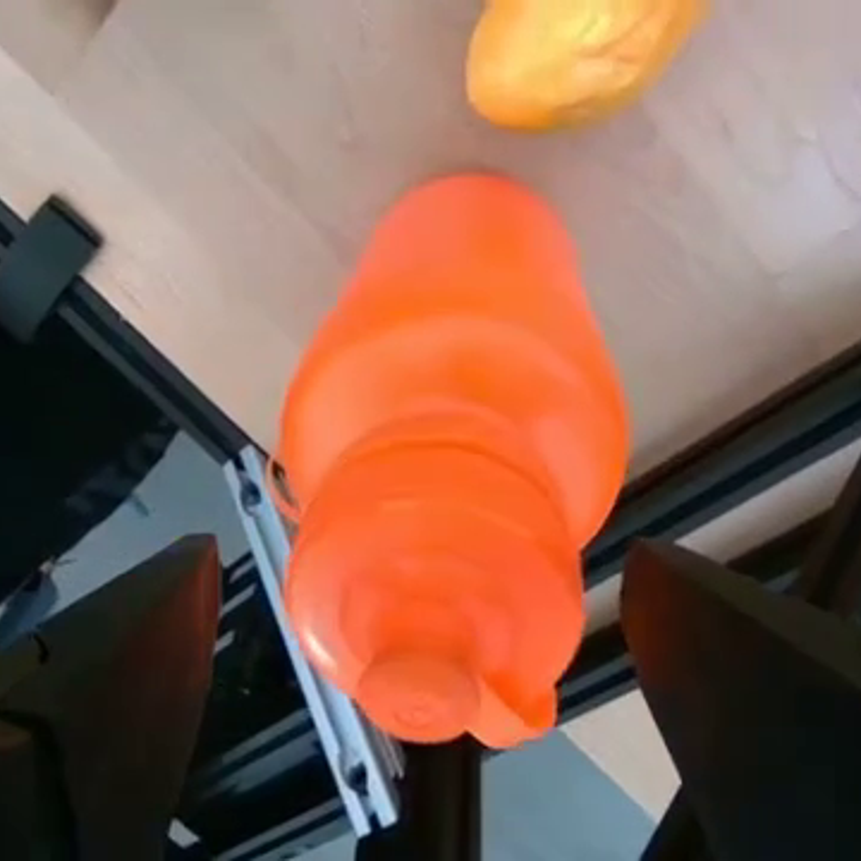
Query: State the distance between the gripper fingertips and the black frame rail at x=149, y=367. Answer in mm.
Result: From the fingertips, the distance to the black frame rail at x=149, y=367 comes to 222 mm.
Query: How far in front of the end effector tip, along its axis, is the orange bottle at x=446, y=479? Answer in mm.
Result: Along where the gripper points, the separation between its tips and the orange bottle at x=446, y=479 is 9 mm.
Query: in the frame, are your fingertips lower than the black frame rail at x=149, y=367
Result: Yes.
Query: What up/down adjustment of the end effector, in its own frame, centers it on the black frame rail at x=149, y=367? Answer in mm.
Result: The up/down offset of the black frame rail at x=149, y=367 from the tool axis, in the tool frame, is 28 mm down.
